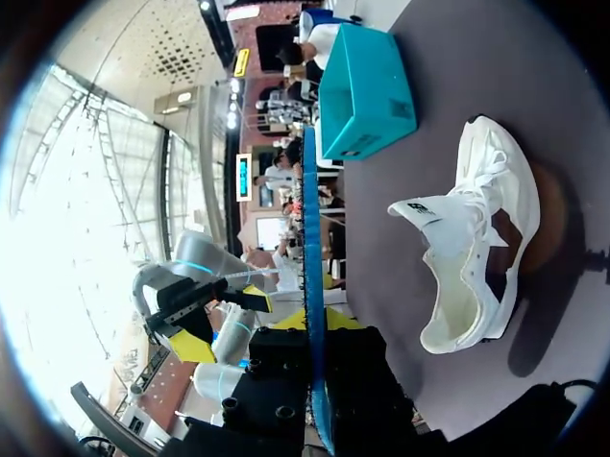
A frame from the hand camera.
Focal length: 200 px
<question>The surface at (428, 185) is how far from the camera, in cm?</question>
<answer>~32.9 centimetres</answer>
<question>For this image, determine the depth of the surface at (262, 146). Give it in cm.</question>
<answer>~615.9 centimetres</answer>
<question>In three-dimensional space, how far apart are the surface at (262, 146) and the surface at (372, 182), in cm?</question>
<answer>~631.8 centimetres</answer>
<question>Checking: how far is the surface at (431, 296) from the surface at (411, 195), in cm?</question>
<answer>~21.8 centimetres</answer>
